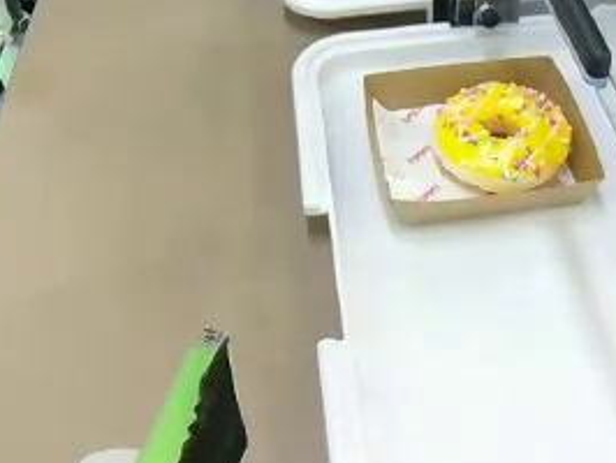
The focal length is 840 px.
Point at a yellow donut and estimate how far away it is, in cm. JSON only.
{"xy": [503, 137], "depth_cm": 57.0}
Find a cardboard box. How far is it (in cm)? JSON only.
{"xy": [436, 84], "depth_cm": 61.7}
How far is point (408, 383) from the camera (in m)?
0.455
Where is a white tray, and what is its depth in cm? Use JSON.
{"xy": [508, 373], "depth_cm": 45.9}
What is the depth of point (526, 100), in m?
0.583
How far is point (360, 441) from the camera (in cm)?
41.0
